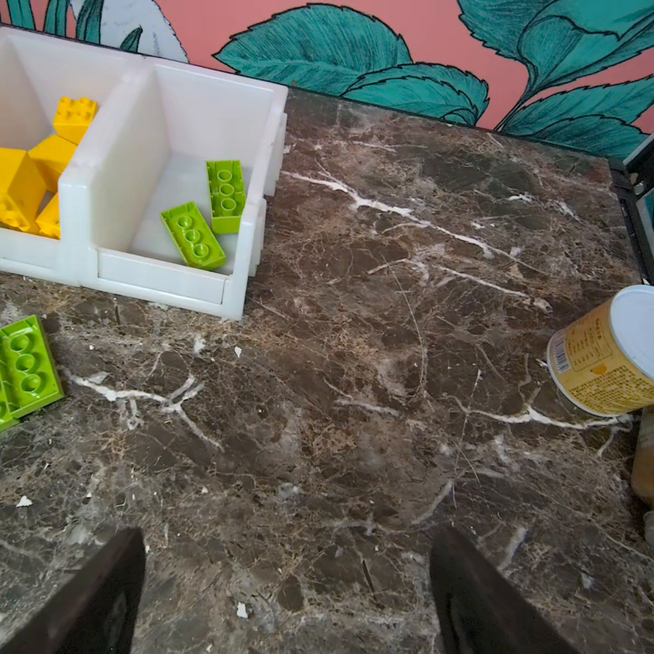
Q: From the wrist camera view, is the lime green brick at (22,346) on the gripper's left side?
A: Yes.
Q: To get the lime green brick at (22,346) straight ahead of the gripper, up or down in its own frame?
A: Down.
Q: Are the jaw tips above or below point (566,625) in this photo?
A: Above.
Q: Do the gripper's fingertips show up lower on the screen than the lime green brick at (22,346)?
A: Yes.
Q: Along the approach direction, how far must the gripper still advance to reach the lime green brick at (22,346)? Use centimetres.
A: About 17.6 cm.
